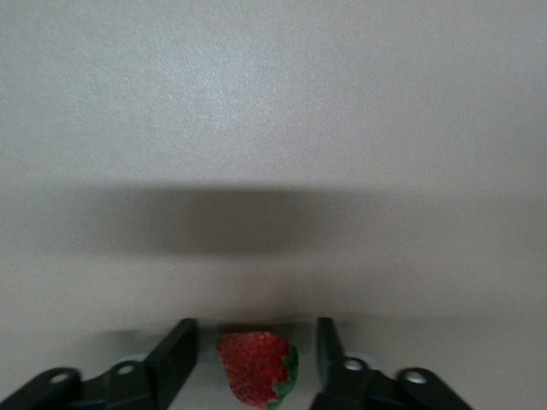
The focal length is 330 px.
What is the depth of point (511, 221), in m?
0.16
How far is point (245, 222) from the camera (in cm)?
14.2
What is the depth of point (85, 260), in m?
0.14
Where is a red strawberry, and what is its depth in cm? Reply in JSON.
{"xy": [259, 360], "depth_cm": 13.3}
